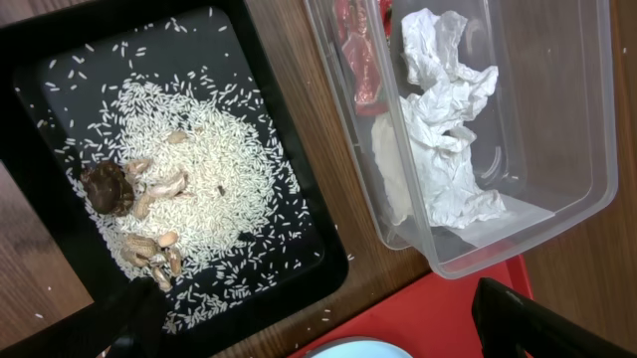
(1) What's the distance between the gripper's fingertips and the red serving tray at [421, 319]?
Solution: ~12.7 inches
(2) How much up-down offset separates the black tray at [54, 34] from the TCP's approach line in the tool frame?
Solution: up 2.6 inches
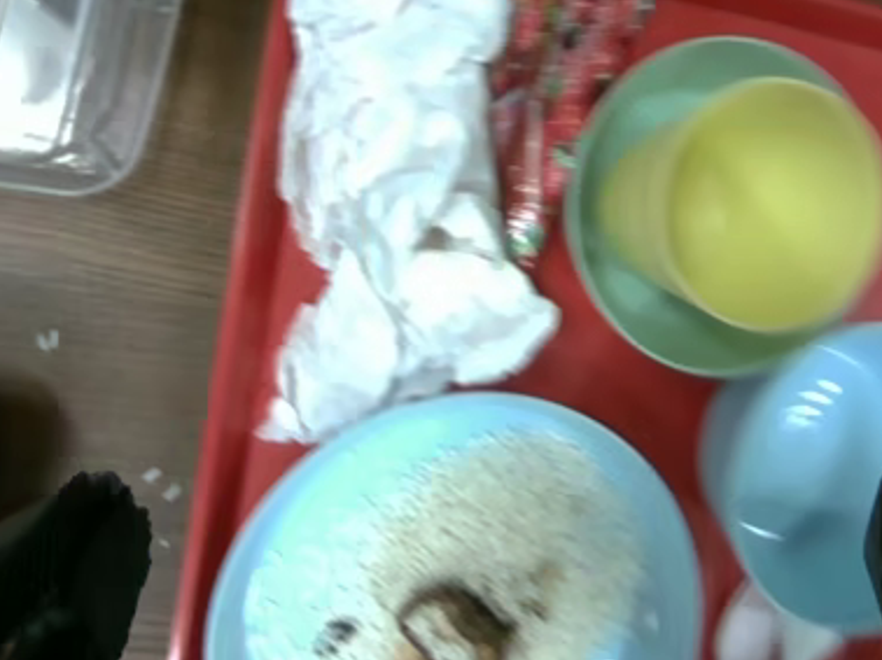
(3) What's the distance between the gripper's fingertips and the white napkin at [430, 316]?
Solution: ~6.9 inches
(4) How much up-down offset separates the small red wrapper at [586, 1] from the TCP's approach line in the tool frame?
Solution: up 1.1 inches
